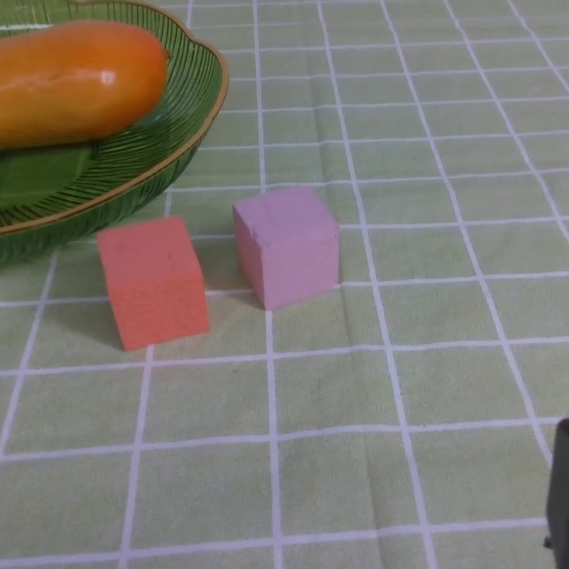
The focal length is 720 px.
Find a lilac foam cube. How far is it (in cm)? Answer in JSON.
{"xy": [284, 222], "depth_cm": 29.4}
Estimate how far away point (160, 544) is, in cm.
23.1
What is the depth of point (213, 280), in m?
0.321
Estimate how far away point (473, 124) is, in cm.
41.7
